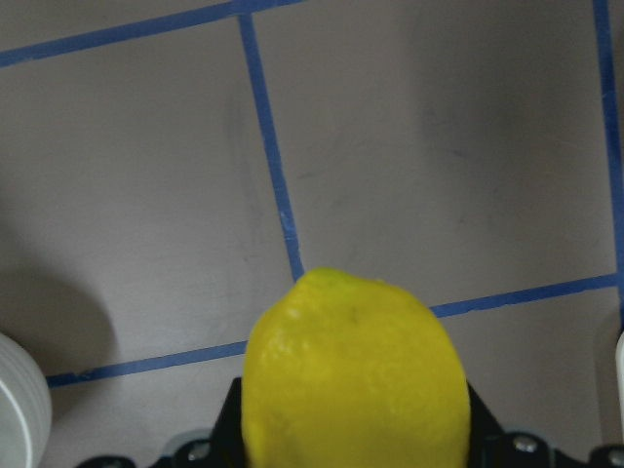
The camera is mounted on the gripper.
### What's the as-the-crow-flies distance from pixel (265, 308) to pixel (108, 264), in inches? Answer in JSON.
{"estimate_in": 4.8}

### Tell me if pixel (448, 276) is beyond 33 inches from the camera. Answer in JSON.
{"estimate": false}

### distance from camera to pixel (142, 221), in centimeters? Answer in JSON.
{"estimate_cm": 33.5}

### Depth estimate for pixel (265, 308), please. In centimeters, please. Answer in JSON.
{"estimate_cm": 34.7}

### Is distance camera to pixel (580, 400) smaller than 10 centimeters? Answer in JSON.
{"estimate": false}

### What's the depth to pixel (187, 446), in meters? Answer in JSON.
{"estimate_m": 0.109}

